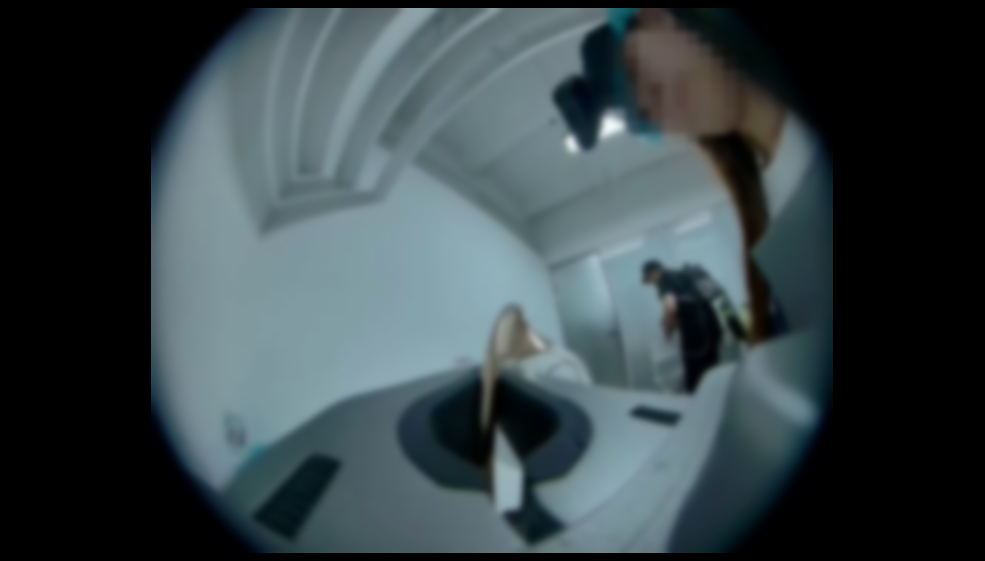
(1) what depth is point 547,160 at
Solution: 192 cm
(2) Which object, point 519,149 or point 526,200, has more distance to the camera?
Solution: point 526,200
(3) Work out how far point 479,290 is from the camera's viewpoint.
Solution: 124 cm
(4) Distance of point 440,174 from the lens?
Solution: 146 cm
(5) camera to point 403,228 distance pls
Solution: 85 cm
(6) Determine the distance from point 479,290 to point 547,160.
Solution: 212 cm
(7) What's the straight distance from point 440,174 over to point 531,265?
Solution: 162 cm
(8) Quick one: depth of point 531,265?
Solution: 225 cm
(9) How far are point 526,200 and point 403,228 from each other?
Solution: 242 cm
